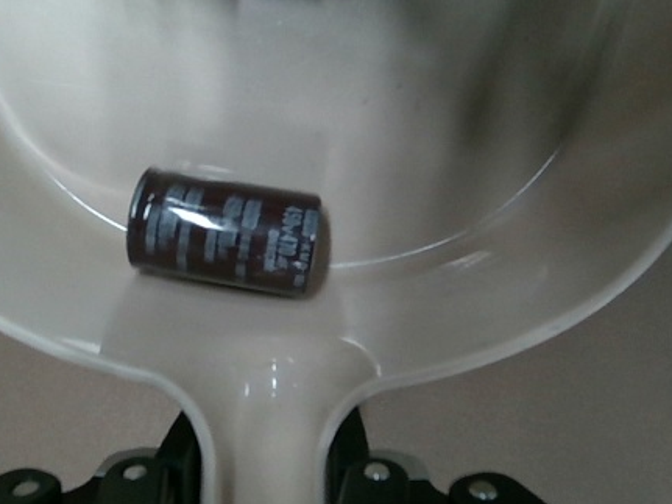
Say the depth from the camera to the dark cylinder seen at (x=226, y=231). 173 mm
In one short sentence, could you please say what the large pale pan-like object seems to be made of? It seems to be made of smooth, glossy plastic.
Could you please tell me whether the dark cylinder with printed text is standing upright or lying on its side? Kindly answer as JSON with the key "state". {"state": "lying on its side"}
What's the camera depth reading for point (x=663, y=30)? 178 mm
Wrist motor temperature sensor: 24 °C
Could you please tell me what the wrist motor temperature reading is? 24 °C
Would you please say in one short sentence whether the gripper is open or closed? The gripper is partly open, with its two black fingers apart on either side of the pale handle.
